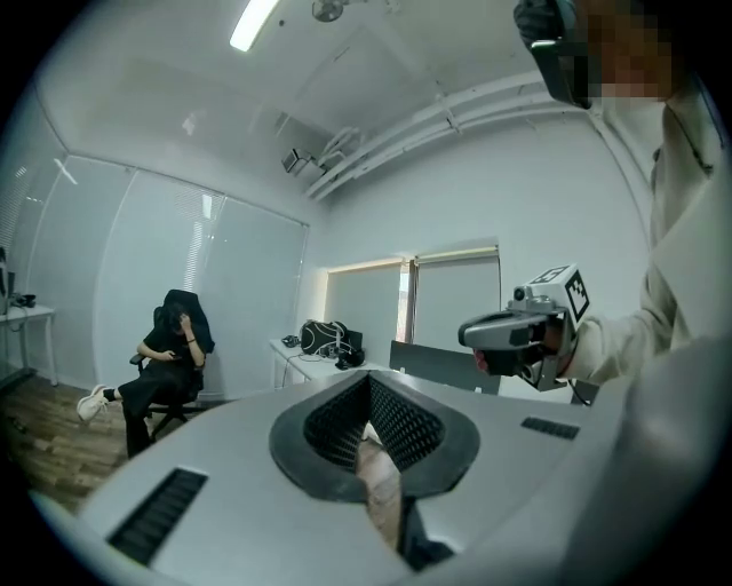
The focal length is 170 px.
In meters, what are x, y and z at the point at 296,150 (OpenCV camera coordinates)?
(-1.002, -1.922, 1.863)

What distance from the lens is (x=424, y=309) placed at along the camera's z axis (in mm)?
1455

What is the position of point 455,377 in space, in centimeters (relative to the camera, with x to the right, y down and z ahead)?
(53.5, 54.0, 94.8)

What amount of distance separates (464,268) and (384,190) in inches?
50.08

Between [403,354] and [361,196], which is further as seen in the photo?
[361,196]

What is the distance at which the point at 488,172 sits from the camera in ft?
3.449

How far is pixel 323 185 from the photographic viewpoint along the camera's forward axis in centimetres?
222.9

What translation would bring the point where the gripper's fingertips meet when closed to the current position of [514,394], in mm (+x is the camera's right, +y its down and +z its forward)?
(843, 559, 639)

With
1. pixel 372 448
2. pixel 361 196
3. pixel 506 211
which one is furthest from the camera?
pixel 361 196

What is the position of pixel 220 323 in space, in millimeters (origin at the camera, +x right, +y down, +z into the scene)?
(-1639, 355, 1518)

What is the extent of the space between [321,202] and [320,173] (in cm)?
47.3

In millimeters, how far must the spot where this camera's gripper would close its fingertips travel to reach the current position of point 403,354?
1225

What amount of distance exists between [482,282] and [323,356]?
1.471 m

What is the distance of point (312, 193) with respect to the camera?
2.383 m

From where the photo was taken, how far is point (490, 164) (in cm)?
104.5

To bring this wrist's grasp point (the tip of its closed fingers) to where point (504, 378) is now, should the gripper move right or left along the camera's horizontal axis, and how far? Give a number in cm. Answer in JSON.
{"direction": "right", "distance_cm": 79.1}

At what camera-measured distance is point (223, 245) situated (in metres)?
1.562

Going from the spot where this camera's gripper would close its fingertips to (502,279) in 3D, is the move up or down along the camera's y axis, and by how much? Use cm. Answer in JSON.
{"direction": "up", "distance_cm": 12.3}

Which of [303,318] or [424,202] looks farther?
[303,318]

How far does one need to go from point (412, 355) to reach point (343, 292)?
1.273 meters

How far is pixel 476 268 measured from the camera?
47.64 inches

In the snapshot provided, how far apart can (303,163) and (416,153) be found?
4.988 ft

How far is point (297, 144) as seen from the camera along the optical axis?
214.5 centimetres

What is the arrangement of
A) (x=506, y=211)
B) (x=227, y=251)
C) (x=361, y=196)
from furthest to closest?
1. (x=361, y=196)
2. (x=227, y=251)
3. (x=506, y=211)

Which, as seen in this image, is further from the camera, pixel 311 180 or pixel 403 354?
pixel 311 180

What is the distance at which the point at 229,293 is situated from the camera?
5.284 ft

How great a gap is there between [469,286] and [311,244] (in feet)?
6.899
